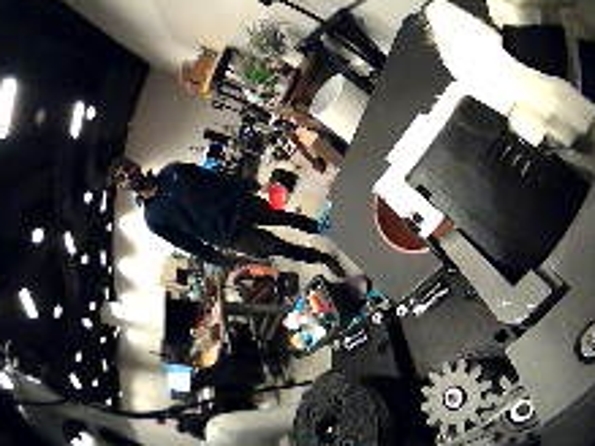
Tell me whether the surface at (183, 221) is closer to the camera than the surface at (479, 327). Write 1 for yes and 0 for no.
0
How far off is the surface at (156, 164) from whoever took this picture?
~16.4 feet.
Check whether the surface at (251, 91) lies at a greater depth than the surface at (441, 281). Write 1 for yes and 0 for no.
1
Give me the range from the camera to the surface at (324, 256).
~5.8 feet.
What's the camera depth reading for the surface at (196, 159)?
~17.3 feet.
Can you estimate how far the surface at (251, 91) is from the surface at (183, 221)?
~3.4 feet.
